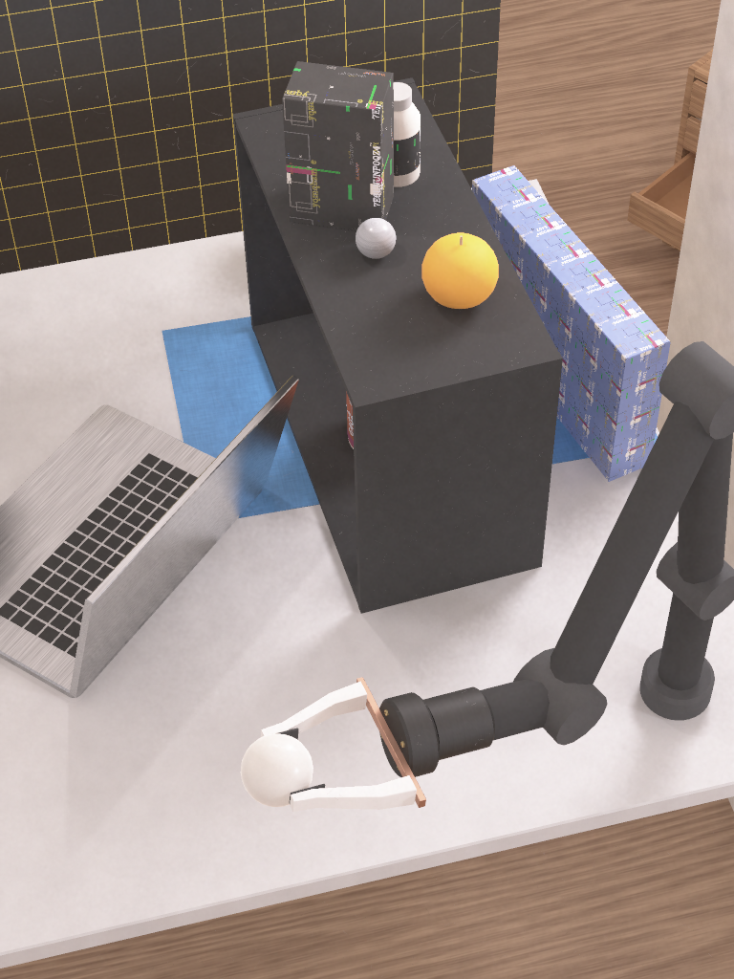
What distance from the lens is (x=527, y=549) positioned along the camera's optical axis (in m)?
1.86

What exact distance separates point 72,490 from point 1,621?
18.6cm

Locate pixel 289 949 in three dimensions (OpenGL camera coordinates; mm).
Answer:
(-115, -682, -2617)

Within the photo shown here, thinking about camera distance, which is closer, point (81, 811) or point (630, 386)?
point (81, 811)

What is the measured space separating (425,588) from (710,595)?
356 millimetres

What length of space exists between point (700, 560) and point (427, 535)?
0.32 m

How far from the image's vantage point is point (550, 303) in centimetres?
194.0

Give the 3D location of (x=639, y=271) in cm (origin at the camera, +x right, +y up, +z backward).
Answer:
(54.9, 43.9, -355.0)

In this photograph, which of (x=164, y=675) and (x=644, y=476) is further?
(x=164, y=675)

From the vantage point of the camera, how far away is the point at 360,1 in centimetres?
229.7

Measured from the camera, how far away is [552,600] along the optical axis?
186.8cm

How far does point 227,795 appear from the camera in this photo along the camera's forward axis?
1.72 meters

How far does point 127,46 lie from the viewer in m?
2.26

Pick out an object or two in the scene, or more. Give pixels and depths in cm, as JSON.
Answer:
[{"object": "ball", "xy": [376, 238], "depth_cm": 171.5}, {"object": "box", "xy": [338, 144], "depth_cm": 169.2}]

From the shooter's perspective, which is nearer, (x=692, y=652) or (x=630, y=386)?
(x=692, y=652)

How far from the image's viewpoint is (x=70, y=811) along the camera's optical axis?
1.71 meters

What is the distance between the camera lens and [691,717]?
1765mm

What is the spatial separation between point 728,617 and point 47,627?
0.71 m
